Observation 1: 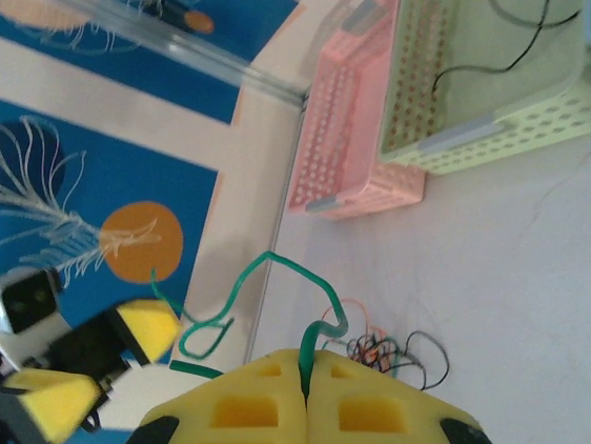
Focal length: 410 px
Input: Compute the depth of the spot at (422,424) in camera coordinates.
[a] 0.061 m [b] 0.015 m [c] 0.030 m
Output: a
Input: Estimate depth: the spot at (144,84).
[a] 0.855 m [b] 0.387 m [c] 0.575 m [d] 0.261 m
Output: a
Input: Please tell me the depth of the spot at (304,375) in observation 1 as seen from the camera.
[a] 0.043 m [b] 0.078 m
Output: b
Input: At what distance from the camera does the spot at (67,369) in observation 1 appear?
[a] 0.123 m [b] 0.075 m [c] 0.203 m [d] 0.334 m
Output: d
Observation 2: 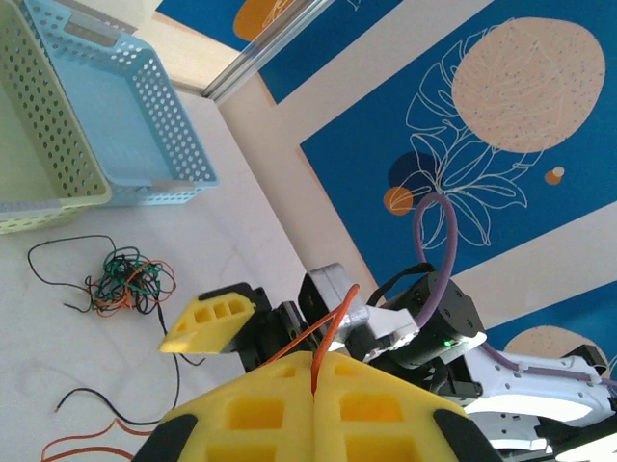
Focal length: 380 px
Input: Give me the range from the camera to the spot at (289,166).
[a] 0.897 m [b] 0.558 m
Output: a
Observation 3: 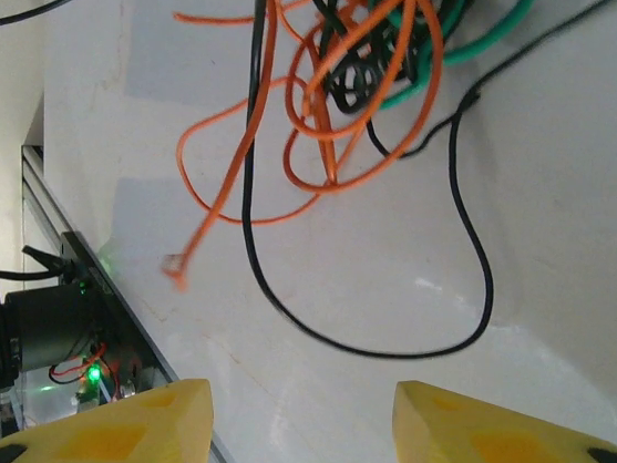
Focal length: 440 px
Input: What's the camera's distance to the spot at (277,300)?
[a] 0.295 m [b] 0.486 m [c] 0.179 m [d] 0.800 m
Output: c
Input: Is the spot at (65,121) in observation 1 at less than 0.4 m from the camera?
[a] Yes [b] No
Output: b
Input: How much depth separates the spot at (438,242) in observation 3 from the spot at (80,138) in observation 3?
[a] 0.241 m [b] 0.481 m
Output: a
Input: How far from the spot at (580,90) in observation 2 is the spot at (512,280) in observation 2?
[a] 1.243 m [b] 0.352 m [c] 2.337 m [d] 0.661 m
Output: b
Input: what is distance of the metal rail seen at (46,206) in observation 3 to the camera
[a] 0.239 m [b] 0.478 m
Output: b
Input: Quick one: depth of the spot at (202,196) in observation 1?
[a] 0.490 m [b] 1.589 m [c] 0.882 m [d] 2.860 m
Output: c
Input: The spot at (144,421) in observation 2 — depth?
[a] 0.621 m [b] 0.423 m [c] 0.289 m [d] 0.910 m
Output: b
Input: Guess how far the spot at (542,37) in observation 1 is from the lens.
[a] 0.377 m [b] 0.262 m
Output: a
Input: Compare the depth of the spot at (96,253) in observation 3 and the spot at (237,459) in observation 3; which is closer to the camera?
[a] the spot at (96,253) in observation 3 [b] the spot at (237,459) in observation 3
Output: b
